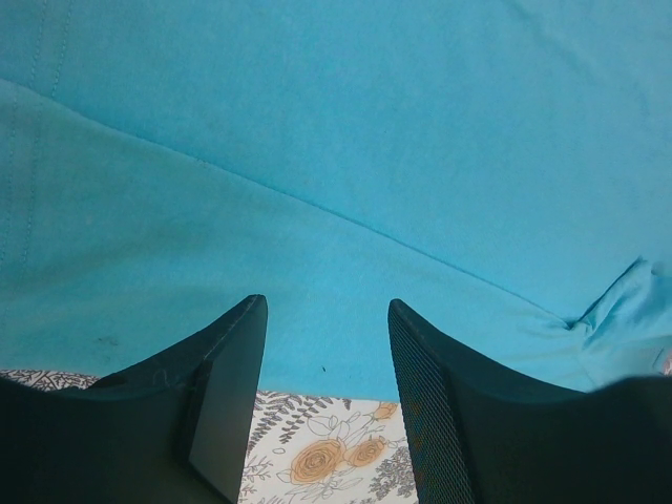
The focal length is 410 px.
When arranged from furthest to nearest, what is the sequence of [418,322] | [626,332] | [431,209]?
[626,332] > [431,209] > [418,322]

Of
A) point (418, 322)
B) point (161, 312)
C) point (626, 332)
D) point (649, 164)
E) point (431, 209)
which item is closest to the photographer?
point (418, 322)

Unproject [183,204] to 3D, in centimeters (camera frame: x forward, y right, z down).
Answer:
(16.2, -5.7, -2.0)

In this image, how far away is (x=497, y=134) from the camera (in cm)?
21.8

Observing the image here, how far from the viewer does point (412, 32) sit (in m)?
0.174

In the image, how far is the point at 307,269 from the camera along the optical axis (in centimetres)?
20.1

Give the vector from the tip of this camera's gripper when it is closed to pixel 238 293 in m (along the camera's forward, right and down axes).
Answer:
(0.041, -0.040, -0.001)

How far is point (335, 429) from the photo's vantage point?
0.877 ft

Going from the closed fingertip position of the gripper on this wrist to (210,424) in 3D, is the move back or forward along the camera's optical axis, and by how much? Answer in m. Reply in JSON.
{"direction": "back", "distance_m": 0.067}

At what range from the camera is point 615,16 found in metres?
0.219

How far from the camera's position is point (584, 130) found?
24.6 cm

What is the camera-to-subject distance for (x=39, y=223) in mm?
144

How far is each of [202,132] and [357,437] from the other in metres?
0.223

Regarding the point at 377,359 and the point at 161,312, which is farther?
the point at 377,359

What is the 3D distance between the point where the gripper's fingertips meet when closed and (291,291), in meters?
0.056

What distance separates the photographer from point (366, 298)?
0.227 m

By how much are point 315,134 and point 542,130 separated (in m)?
0.140

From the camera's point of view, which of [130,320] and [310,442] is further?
[310,442]

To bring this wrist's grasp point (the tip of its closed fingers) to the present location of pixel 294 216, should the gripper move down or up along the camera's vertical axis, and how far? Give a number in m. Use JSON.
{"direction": "up", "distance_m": 0.036}

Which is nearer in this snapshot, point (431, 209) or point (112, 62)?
point (112, 62)

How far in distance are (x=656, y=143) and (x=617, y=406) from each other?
335 millimetres

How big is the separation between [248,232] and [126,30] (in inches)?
3.33

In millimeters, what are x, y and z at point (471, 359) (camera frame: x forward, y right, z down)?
(88, 31, 22)

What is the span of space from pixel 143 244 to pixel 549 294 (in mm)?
281

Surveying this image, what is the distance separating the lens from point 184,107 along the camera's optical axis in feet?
0.489

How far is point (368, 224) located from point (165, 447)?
0.159 metres

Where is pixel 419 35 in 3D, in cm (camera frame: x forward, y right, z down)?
(17.6, 3.9, -9.5)
